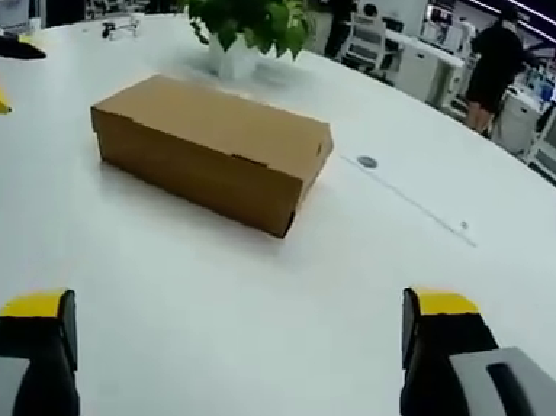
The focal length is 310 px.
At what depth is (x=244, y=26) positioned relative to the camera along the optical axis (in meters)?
0.617

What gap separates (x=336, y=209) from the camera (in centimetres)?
42.5

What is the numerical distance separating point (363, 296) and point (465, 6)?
20.875 feet

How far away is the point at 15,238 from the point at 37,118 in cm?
33.0

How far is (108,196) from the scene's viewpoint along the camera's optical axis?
351 mm

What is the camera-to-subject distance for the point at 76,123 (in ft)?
1.490

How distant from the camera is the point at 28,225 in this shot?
10.96 inches

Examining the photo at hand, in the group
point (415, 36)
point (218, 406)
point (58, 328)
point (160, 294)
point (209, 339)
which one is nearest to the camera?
point (58, 328)

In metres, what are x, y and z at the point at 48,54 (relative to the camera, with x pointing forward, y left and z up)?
(0.741, 0.794, 0.514)

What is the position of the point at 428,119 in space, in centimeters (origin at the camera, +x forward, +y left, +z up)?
(80.9, -45.9, 24.4)

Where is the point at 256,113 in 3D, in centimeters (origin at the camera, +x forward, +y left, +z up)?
(39.6, 2.8, 12.6)

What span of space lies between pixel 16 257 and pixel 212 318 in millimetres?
228

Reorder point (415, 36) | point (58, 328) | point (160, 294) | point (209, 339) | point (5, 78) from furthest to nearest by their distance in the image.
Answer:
1. point (415, 36)
2. point (5, 78)
3. point (160, 294)
4. point (209, 339)
5. point (58, 328)

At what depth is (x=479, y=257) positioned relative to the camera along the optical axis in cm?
39.8

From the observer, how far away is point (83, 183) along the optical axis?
1.166 feet

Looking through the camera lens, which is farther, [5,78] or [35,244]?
[5,78]

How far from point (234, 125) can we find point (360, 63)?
3.265 meters

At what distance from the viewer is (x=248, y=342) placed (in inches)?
10.19

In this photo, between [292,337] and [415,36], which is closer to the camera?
[292,337]

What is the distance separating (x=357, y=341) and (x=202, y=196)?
0.245 metres

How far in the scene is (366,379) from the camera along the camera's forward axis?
248 millimetres

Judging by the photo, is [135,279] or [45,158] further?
[45,158]

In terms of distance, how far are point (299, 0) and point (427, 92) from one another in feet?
8.644
